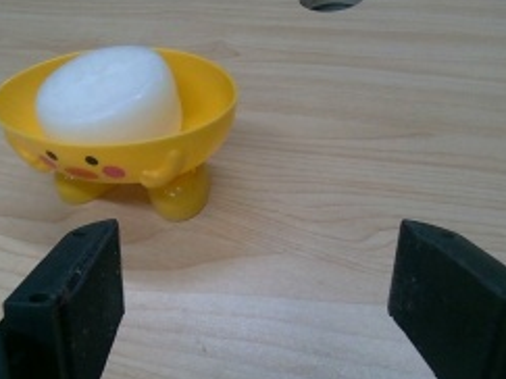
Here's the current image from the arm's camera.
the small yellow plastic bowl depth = 187 mm
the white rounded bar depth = 193 mm
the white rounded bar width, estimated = 63 mm
